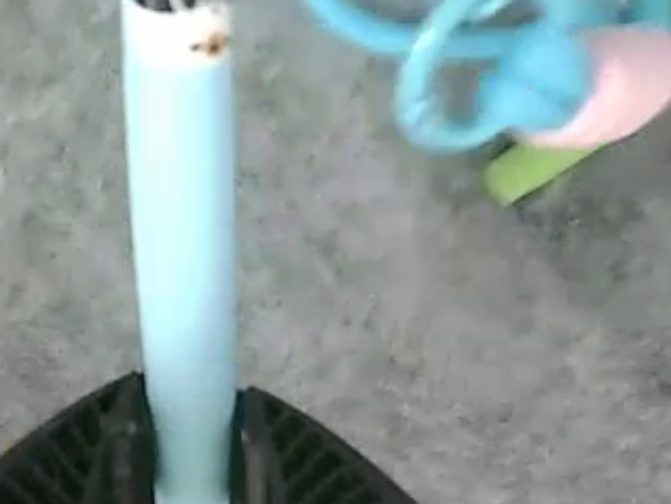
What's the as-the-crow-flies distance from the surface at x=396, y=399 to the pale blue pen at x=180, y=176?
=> 12.7 centimeters
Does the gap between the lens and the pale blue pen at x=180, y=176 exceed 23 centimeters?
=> No
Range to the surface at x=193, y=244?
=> 10.3 centimeters
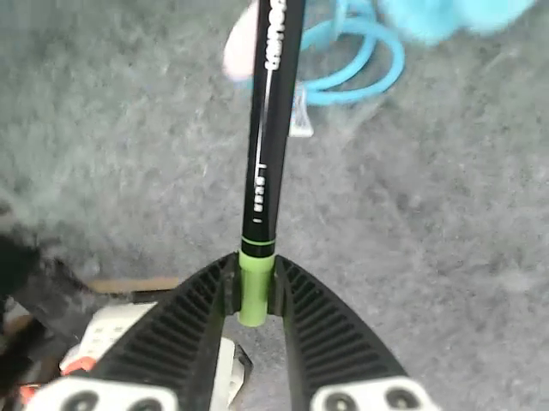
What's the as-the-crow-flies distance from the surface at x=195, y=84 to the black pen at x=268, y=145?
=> 10.7 centimeters
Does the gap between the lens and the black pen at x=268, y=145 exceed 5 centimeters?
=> Yes
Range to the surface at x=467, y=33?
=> 18.3 centimeters
